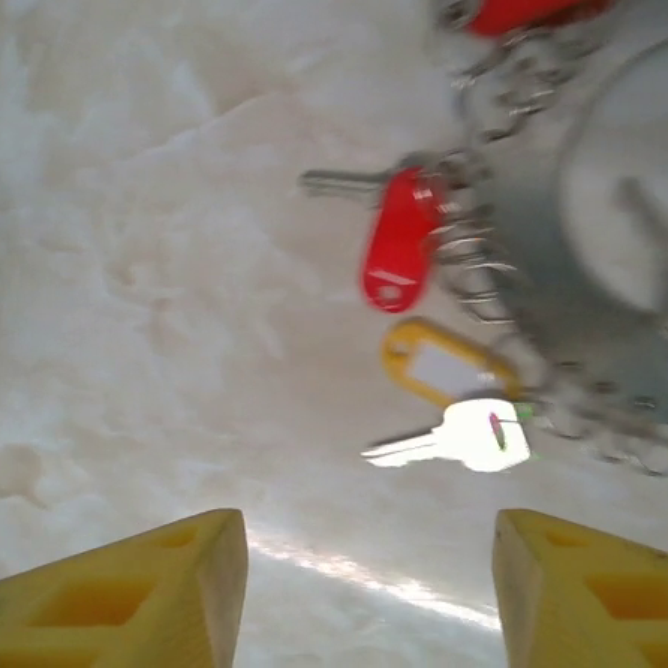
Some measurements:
What's the remaining forward stroke to the red tag at (x=394, y=270) (inches)? approximately 4.4 in
Relative to where the hand is now, is the yellow tag at (x=429, y=360) left or right? right
How much should the claw move across and up or down to aim at the red tag at (x=394, y=270) (inches)? right 0.3 in / up 0.0 in
if the hand moves 7 in straight ahead, does it still fall short of the yellow tag at (x=429, y=360)
True or false? false
